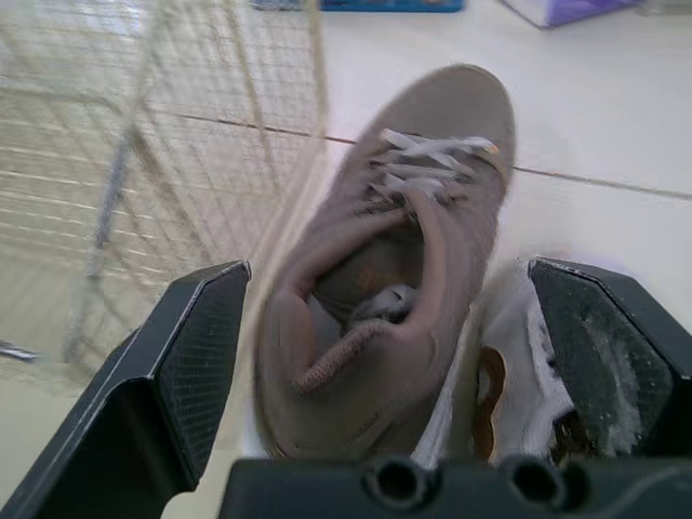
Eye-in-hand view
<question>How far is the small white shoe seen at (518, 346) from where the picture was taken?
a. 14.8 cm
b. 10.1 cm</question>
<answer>a</answer>
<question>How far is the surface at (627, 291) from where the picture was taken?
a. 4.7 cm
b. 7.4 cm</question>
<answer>b</answer>
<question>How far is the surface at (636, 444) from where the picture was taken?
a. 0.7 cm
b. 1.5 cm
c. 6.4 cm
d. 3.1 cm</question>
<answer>c</answer>
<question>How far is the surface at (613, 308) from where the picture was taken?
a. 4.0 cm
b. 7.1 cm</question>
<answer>b</answer>
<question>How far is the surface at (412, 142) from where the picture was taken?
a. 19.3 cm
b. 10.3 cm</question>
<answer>a</answer>
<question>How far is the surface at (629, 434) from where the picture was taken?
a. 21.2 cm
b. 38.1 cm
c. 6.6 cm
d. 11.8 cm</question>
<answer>c</answer>
